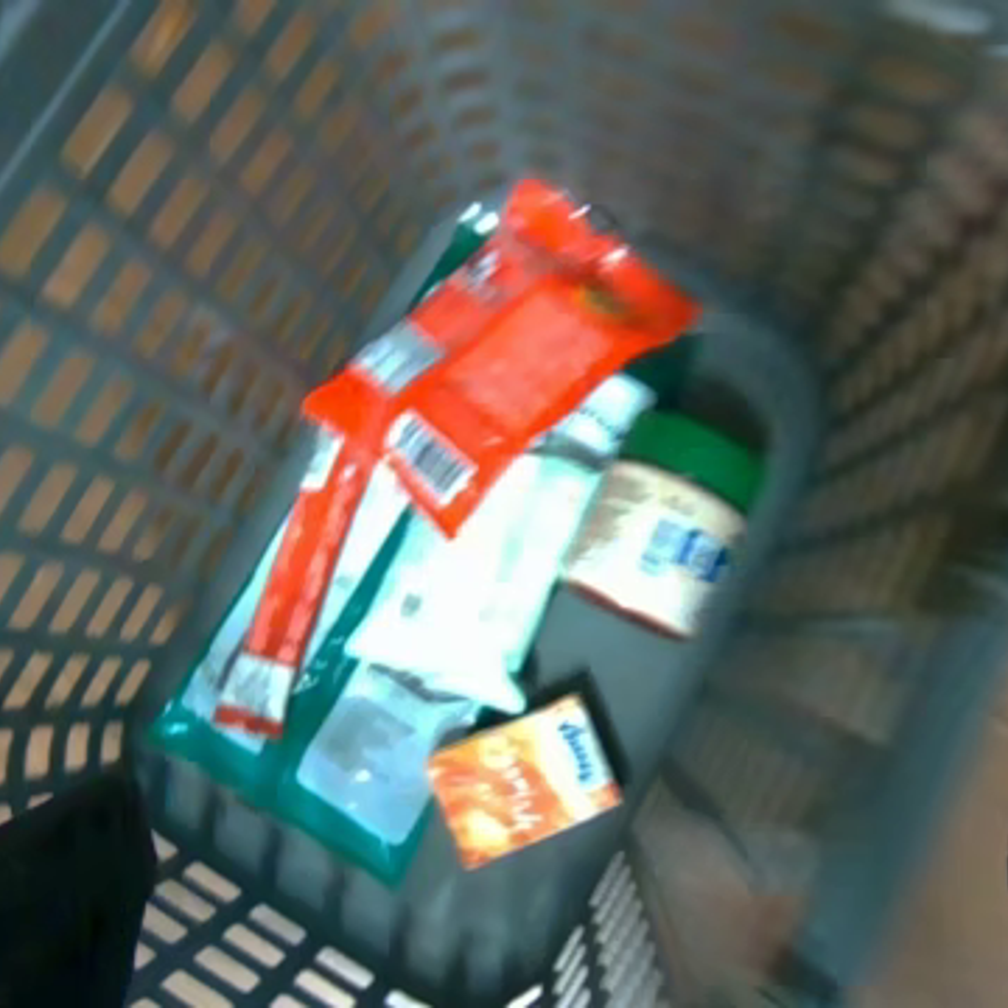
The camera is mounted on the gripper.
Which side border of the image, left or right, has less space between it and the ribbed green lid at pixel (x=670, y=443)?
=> Right.
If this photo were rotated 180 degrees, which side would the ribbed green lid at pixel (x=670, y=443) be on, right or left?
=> Left.
